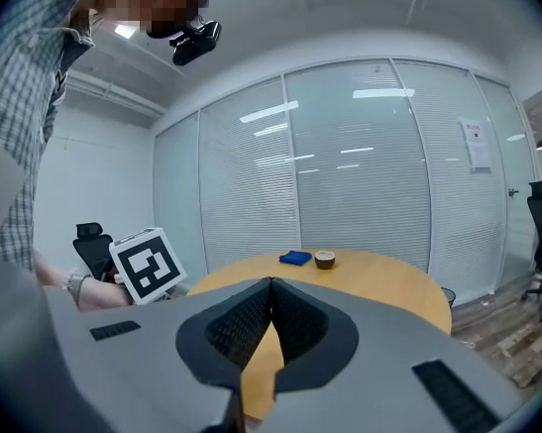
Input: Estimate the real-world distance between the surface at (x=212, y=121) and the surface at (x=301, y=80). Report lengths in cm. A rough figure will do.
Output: 101cm
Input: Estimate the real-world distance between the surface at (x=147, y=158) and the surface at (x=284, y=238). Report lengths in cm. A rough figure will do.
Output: 239cm
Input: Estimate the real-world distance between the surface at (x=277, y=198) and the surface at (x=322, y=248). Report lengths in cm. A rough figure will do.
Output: 53cm
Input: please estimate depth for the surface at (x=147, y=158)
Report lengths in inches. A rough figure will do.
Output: The depth is 73in.
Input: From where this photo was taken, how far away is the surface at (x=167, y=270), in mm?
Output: Estimated at 139mm.
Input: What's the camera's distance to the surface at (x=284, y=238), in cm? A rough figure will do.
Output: That's 124cm.
